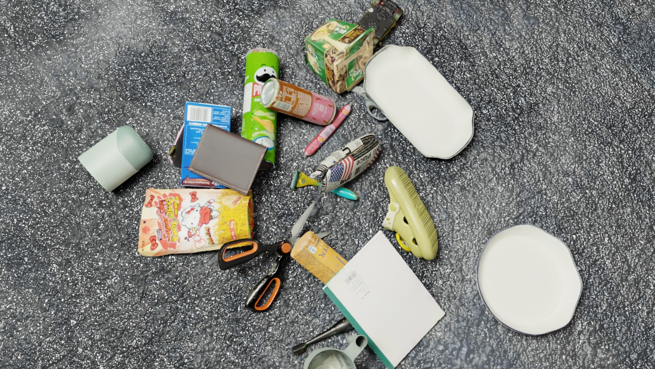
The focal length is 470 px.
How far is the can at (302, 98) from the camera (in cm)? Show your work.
Edge pixels: (261, 89), (334, 116)
True span: about 15.1 cm
Apparent span = sqrt((334 - 261)^2 + (116 - 89)^2) = 78 px
Depth = focal length * true span / apparent span = 470 * 15.1 / 78 = 91.0 cm
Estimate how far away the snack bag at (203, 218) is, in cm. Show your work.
Edge pixels: (140, 221), (254, 223)
True span: about 21.0 cm
Apparent span = sqrt((254 - 140)^2 + (223 - 221)^2) = 114 px
Depth = focal length * true span / apparent span = 470 * 21.0 / 114 = 86.6 cm
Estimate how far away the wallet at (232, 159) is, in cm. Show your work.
Edge pixels: (197, 146), (257, 172)
True span: about 11.8 cm
Apparent span = sqrt((257 - 197)^2 + (172 - 146)^2) = 65 px
Depth = focal length * true span / apparent span = 470 * 11.8 / 65 = 85.3 cm
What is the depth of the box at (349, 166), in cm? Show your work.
Edge pixels: (313, 179), (375, 135)
True span: about 14.5 cm
Apparent span = sqrt((375 - 313)^2 + (179 - 135)^2) = 76 px
Depth = focal length * true span / apparent span = 470 * 14.5 / 76 = 89.7 cm
